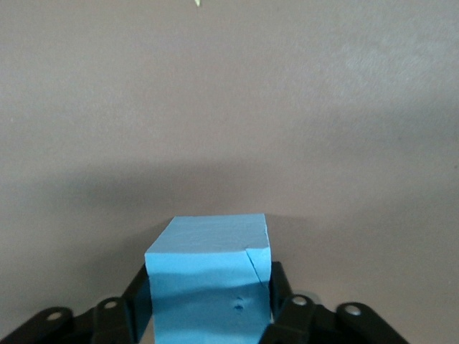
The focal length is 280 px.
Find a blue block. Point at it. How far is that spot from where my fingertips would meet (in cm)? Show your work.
Where the fingertips would meet: at (213, 274), depth: about 16.4 cm
Blue block: at (208, 263), depth: about 13.2 cm
Forward = object depth - fingertip depth = 13.2 - 16.4 = -3.2 cm
Right of the fingertips: about 0.0 cm
Down from the fingertips: about -1.7 cm
Straight-line distance = sqrt(forward^2 + right^2 + down^2) = sqrt((-3.2)^2 + 0.0^2 + (-1.7)^2) = 3.6 cm
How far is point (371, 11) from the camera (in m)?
0.161
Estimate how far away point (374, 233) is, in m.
0.182
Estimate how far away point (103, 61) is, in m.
0.175
